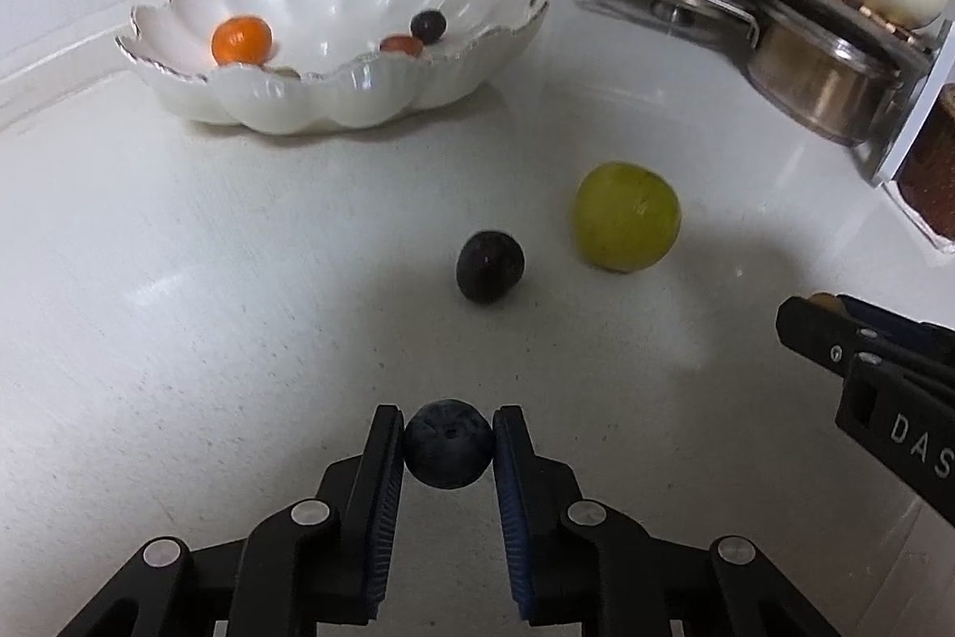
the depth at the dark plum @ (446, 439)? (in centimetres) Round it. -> Around 11 centimetres.
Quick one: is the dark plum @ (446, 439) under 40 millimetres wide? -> Yep.
